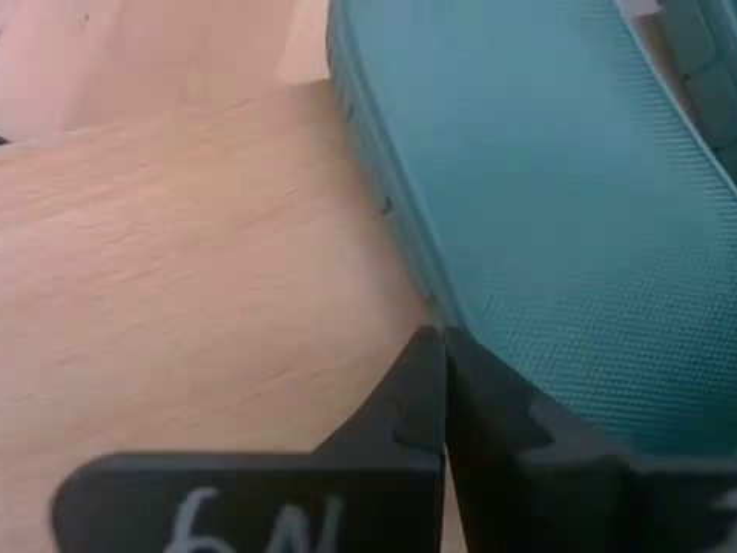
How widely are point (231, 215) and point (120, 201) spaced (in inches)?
0.98

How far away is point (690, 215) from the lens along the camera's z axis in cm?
13.8

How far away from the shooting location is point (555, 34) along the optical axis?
0.460 ft

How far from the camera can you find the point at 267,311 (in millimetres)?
115

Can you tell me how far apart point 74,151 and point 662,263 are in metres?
0.152

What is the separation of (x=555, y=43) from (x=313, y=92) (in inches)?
2.78

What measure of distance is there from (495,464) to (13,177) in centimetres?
11.7

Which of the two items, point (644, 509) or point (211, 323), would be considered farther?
point (211, 323)

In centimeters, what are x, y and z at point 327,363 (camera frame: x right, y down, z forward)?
(-0.9, 2.0, 11.6)

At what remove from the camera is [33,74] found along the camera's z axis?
0.264 meters

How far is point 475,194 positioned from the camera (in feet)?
0.416

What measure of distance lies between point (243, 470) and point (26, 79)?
1.008ft

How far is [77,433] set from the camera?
104mm

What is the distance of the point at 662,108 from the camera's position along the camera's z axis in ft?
0.466

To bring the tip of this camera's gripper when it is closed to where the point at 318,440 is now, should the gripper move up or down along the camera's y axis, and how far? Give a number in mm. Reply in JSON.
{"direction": "down", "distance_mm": 19}

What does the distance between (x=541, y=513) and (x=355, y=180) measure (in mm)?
96

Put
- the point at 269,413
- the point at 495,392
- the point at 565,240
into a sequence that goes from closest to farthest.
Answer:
the point at 495,392 → the point at 269,413 → the point at 565,240

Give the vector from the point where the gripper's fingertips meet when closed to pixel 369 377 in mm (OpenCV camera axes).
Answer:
(-14, 6, 9)

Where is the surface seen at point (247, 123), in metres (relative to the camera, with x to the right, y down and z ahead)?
(-0.030, -0.039, 0.127)

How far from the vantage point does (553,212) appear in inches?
5.18

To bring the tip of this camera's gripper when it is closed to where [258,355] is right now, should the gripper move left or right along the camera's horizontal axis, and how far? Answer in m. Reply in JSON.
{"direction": "left", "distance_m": 0.038}

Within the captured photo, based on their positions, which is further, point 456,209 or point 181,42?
point 181,42

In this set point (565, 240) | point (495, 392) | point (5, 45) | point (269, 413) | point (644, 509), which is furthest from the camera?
point (5, 45)

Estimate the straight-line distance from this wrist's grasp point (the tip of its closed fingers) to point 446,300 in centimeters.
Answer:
1.7

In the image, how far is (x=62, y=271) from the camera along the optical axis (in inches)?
4.36

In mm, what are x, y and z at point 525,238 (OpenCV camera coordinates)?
(41, -10, 128)
